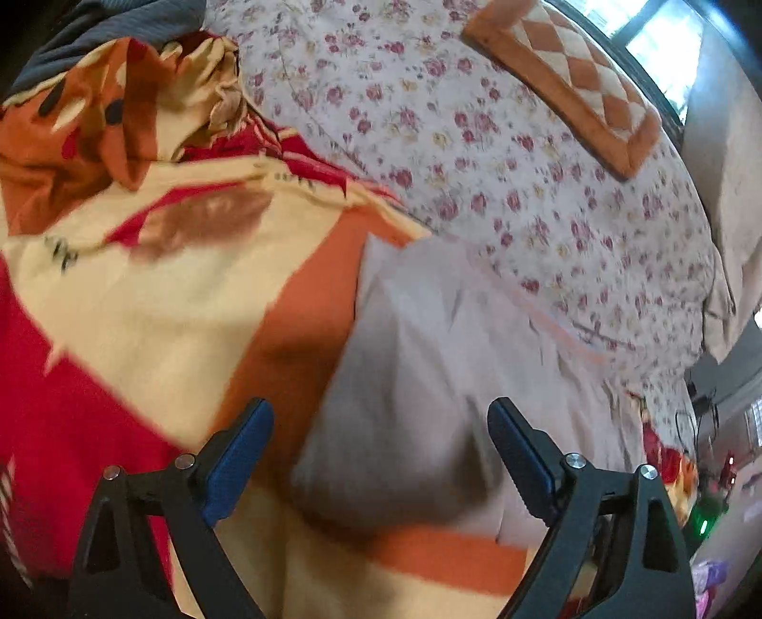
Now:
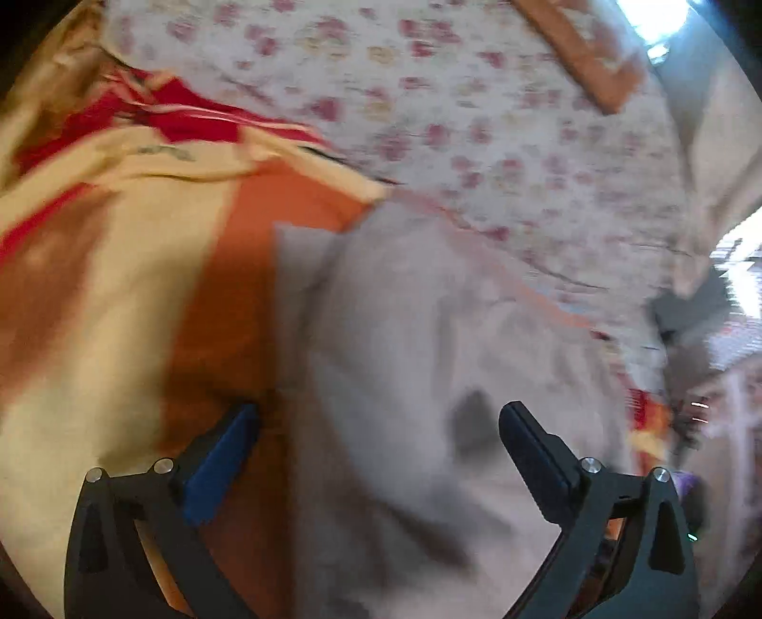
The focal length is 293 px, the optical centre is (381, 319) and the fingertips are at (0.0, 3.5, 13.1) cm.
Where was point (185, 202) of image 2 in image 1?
[312, 212]
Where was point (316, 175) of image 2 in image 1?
[393, 221]
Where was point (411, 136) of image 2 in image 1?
[460, 202]
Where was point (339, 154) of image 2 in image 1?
[409, 210]
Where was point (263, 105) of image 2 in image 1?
[359, 169]
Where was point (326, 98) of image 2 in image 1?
[402, 169]
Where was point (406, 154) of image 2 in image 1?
[457, 215]
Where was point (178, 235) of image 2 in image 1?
[307, 229]
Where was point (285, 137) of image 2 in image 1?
[373, 192]
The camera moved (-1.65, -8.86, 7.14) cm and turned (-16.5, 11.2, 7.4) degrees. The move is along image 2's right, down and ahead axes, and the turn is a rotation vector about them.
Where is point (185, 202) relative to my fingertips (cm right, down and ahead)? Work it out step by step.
Same point in image 1: (312, 212)
Lens distortion: too large to triangulate
Depth ~ 12.6 cm
Right of the camera ~ -10.8 cm
Down from the camera ~ -6.5 cm
Offset = (right, down, depth) - fingertips = (-10.8, -6.5, 12.6) - (0.0, 3.5, 13.1) = (-10.8, -10.0, -0.5) cm
Between the fingers? no
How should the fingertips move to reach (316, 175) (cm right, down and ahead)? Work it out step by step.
Same point in image 1: (393, 221)
Lens distortion: too large to triangulate
Depth ~ 21.8 cm
Right of the camera ~ -5.3 cm
Down from the camera ~ -11.9 cm
Offset = (right, down, depth) - fingertips = (-5.3, -11.9, 21.8) - (0.0, 3.5, 13.1) = (-5.3, -15.4, 8.7) cm
Between the fingers? no
